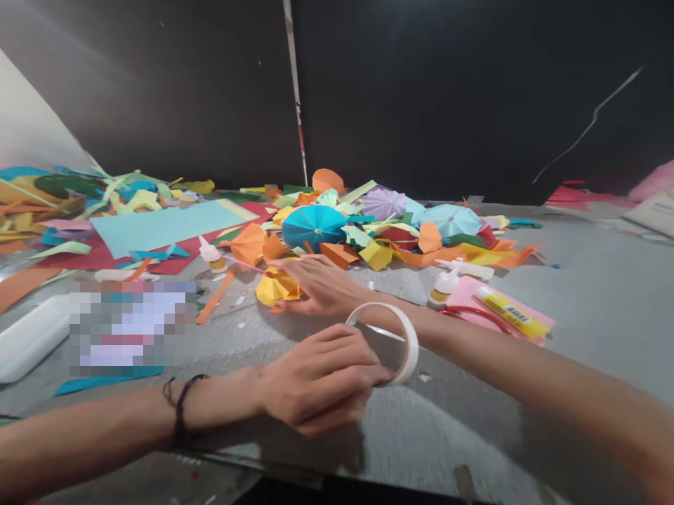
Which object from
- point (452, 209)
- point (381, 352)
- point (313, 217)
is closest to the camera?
point (381, 352)

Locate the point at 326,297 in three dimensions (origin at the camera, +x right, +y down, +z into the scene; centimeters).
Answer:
(-1.3, 7.5, 28.4)

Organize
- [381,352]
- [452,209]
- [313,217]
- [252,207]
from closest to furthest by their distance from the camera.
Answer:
[381,352]
[313,217]
[452,209]
[252,207]

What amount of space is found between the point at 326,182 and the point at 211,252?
0.46m

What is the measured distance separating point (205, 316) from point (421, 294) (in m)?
0.35

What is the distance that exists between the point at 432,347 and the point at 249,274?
13.43 inches

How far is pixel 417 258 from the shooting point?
1.447 ft

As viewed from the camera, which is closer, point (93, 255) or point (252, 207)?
point (93, 255)

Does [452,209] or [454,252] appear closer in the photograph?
[454,252]

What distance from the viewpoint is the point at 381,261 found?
1.477 feet

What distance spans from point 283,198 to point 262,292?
42.2 centimetres

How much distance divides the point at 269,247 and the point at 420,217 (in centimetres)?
38.8

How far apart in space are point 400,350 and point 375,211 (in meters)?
0.39

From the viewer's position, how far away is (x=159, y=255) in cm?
48.0

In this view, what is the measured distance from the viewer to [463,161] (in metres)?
1.52

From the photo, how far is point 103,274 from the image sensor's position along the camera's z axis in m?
0.41

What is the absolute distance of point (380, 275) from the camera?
44.0 centimetres

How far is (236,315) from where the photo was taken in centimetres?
35.3

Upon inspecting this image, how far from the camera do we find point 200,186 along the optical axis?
0.81 metres

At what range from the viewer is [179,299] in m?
0.36

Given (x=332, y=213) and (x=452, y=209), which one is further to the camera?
(x=452, y=209)

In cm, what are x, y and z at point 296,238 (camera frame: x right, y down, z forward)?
(-8.1, -3.9, 45.5)

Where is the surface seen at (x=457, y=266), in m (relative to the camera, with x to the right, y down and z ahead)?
(0.235, 0.035, 0.445)
